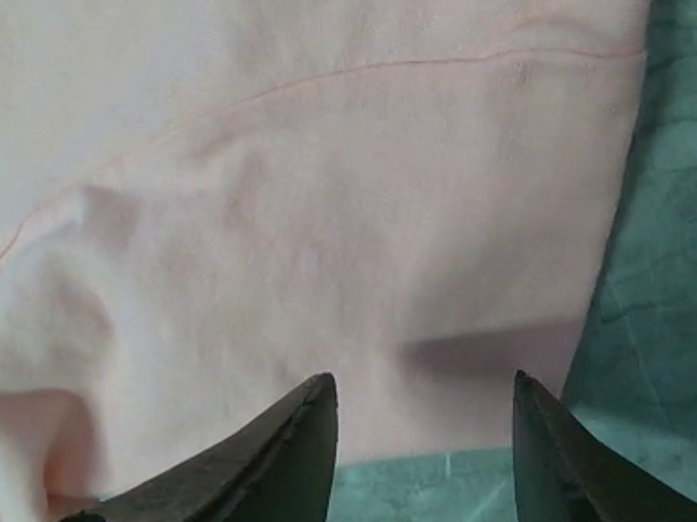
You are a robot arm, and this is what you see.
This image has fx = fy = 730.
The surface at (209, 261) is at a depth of 7 inches.
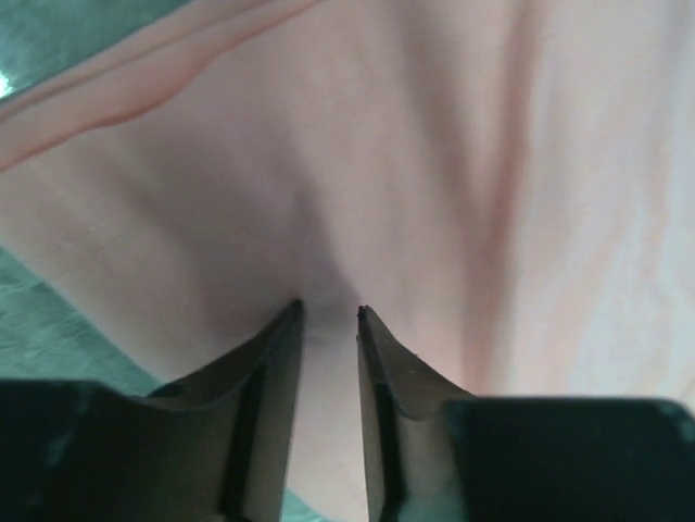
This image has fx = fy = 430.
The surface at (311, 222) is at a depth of 5 inches.
